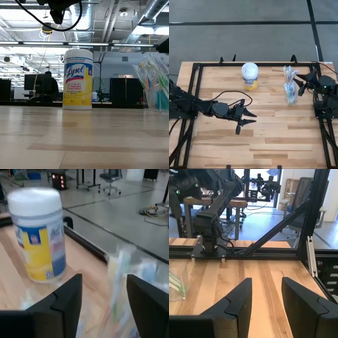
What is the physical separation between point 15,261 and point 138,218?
9.859 feet

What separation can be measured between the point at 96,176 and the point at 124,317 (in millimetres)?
5886

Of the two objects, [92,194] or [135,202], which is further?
[92,194]

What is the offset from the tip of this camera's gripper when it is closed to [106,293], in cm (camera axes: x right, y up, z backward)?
(3.9, -7.9, -26.1)

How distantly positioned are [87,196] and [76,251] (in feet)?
13.736

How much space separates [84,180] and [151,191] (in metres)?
2.308

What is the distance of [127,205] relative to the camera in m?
3.751

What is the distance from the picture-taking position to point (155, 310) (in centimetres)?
6.6

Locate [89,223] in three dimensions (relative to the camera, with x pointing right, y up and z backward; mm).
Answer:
(103, 566, -2865)

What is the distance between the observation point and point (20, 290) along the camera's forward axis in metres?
0.381

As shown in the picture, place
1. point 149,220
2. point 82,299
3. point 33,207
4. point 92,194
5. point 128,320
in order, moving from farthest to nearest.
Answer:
point 92,194
point 149,220
point 82,299
point 33,207
point 128,320

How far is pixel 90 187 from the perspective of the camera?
5.108m

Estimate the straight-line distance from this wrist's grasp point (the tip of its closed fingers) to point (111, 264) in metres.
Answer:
0.081

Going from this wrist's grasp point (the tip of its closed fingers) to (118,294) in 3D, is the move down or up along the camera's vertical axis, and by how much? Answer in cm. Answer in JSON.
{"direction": "down", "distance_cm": 3.1}

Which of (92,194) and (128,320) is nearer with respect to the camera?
(128,320)

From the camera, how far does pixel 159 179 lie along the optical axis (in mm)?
5839

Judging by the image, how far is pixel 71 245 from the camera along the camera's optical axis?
55.4 cm

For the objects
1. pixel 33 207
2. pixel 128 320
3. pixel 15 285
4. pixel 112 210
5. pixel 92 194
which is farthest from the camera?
pixel 92 194

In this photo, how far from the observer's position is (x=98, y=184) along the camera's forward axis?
16.703 ft

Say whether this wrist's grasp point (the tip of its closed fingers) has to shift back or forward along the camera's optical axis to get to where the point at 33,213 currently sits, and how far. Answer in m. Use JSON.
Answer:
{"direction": "forward", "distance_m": 0.182}

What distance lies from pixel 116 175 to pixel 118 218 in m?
2.069

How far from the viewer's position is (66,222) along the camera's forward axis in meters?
0.682

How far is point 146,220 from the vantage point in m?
2.991

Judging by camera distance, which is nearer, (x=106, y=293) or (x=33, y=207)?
(x=33, y=207)

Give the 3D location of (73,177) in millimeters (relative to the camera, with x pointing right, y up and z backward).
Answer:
(-382, 2770, -5595)

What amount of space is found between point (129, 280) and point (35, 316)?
71 mm

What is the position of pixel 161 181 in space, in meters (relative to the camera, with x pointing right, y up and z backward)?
(2.934, 2.756, -5.674)
